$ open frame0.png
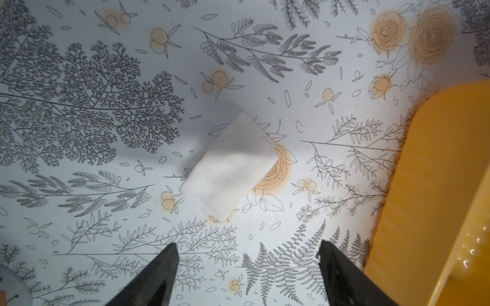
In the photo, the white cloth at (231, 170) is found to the left of the gripper.
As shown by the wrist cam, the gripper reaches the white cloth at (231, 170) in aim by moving up.
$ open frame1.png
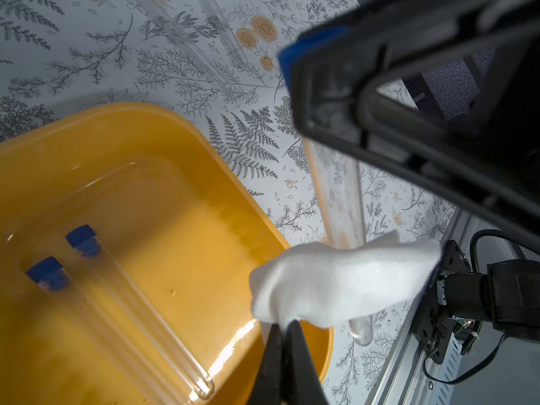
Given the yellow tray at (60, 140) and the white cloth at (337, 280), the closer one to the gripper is the white cloth.
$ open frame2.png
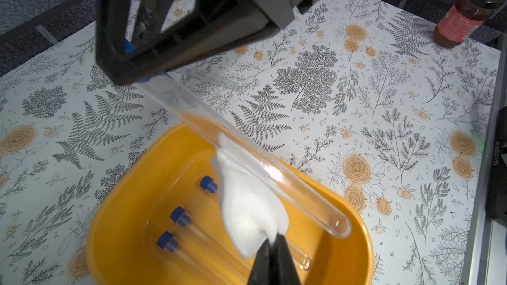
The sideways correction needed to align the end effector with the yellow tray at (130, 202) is 6 in left.
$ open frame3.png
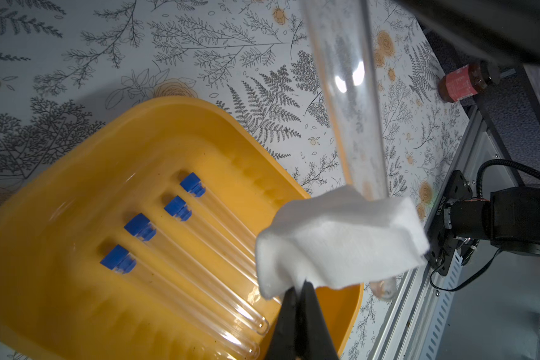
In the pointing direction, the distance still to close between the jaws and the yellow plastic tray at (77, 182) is 2 in.
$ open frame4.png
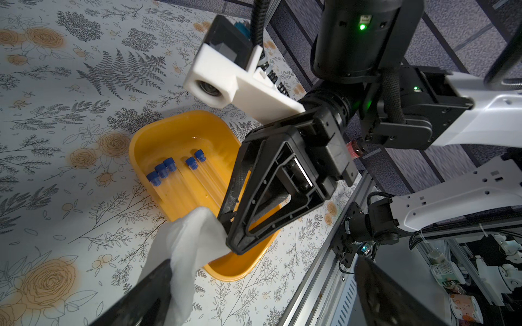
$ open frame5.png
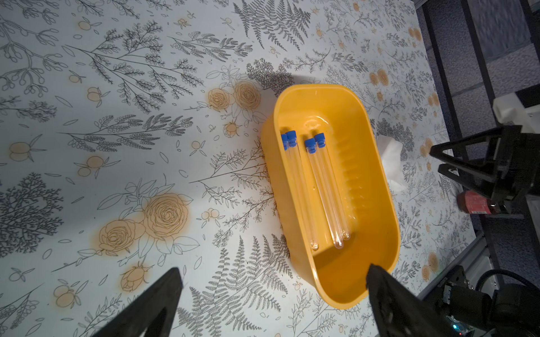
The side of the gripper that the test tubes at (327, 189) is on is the right.
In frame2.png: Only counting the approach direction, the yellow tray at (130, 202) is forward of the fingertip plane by 3 in.
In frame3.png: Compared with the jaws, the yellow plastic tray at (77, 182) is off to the left.
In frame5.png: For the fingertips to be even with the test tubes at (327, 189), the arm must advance 7 in.
